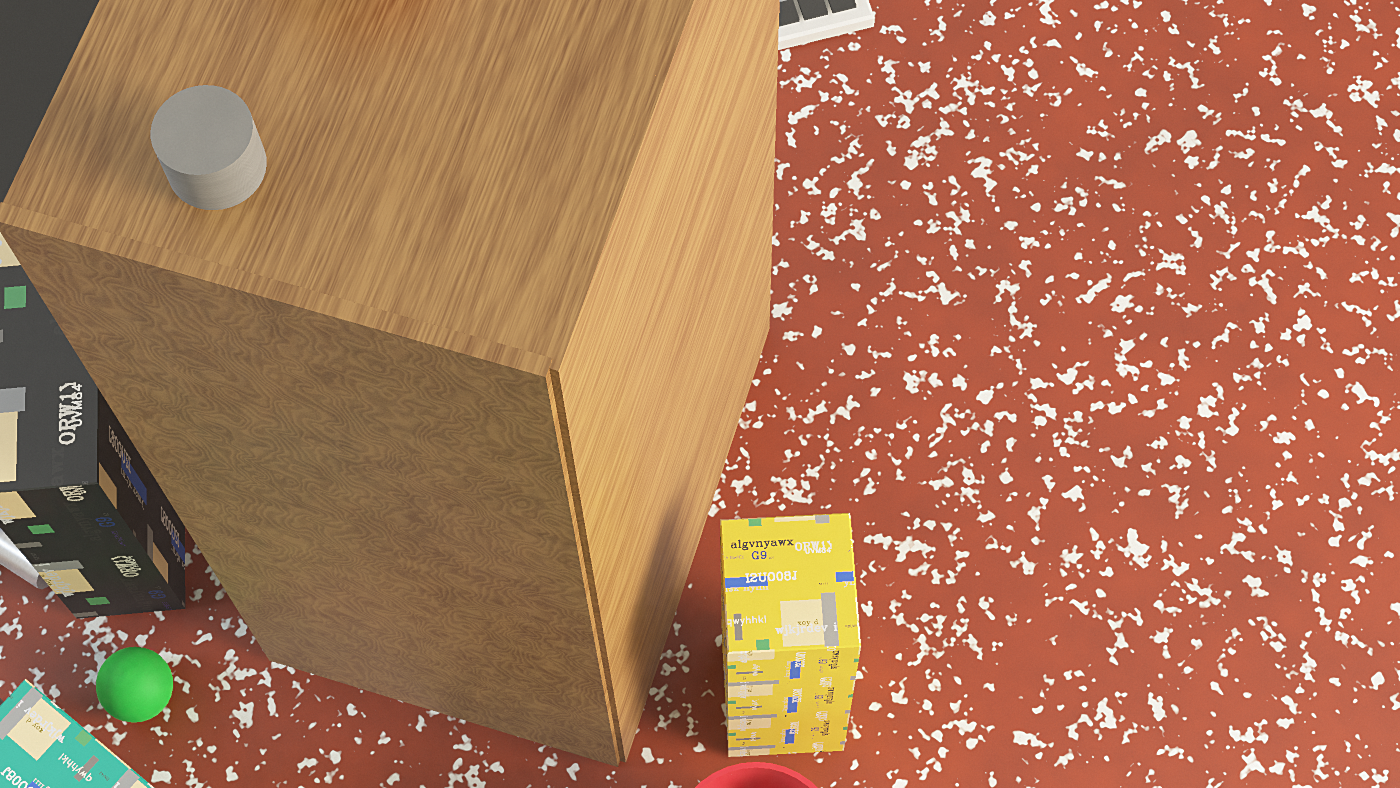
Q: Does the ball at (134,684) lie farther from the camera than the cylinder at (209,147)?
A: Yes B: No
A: A
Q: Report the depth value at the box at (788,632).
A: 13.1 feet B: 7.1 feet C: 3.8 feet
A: C
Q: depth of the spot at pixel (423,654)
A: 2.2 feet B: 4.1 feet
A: B
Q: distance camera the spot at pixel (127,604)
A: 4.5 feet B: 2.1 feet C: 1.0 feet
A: A
